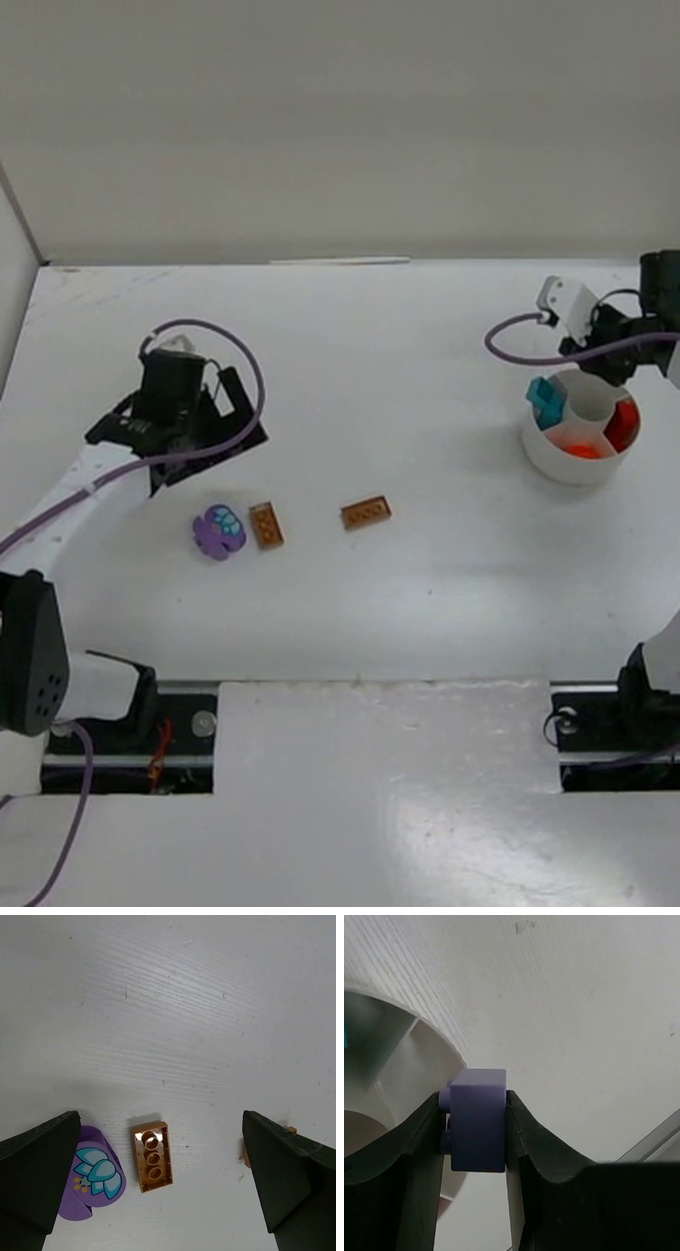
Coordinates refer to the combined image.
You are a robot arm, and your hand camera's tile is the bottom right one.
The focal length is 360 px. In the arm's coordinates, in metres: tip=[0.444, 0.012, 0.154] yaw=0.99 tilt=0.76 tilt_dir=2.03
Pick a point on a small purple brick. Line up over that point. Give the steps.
Small purple brick: pixel (477, 1123)
Spot straight below the gripper: (407, 1044)
Offset right in the picture ≈ -0.010 m (measured in the arm's xy plane; from this camera angle, the point appears right of the landing spot)
Offset up in the picture ≈ 0.002 m
Picture right, in the arm's axes = (cos(yaw), sin(yaw)) = (cos(0.99), sin(0.99)) = (0.549, 0.836)
Picture up, in the arm's axes = (-sin(yaw), cos(yaw)) = (-0.836, 0.549)
Move = offset right × picture right + offset up × picture up = -0.010 × (0.549, 0.836) + 0.002 × (-0.836, 0.549) = (-0.007, -0.007) m
Goal = tip + move = (0.444, 0.012) + (-0.007, -0.007) = (0.437, 0.005) m
Length of the move = √((-0.007)² + (-0.007)²) = 0.010 m
Lined up before moving (within 0.02 m)? 0.010 < 0.02, so yes
